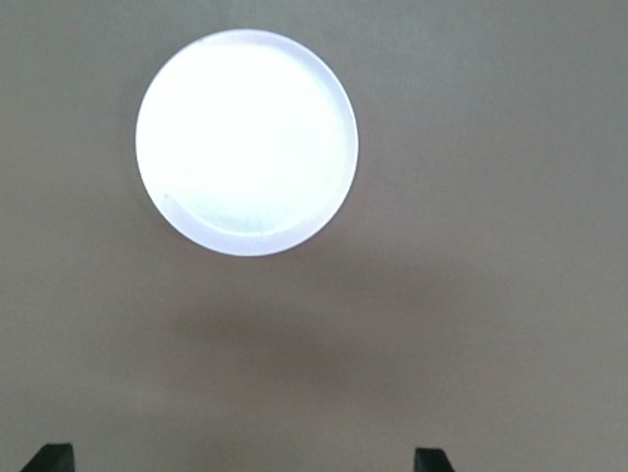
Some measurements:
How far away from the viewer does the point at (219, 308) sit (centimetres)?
Roughly 52.6 cm
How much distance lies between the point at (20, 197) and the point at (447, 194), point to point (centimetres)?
Roughly 37.7 cm
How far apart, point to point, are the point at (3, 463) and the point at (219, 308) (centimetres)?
Roughly 27.7 cm
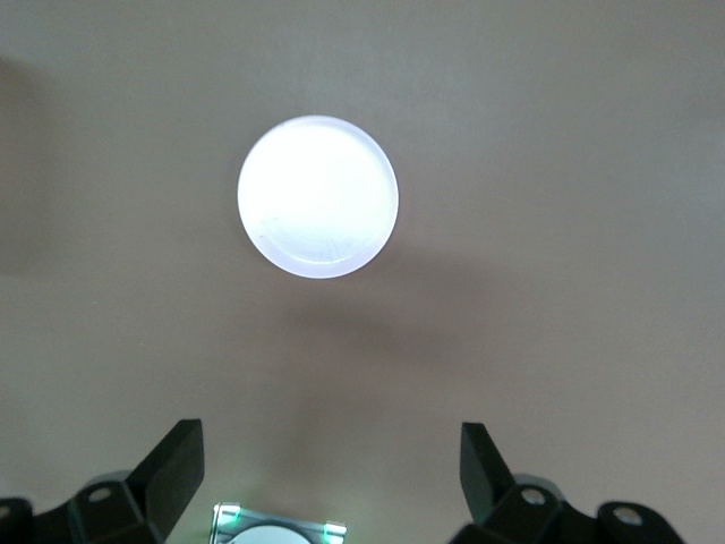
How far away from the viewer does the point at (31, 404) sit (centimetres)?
Roughly 59.7 cm
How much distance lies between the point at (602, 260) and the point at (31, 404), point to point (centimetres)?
Roughly 77.9 cm
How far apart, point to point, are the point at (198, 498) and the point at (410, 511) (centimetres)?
Roughly 30.9 cm
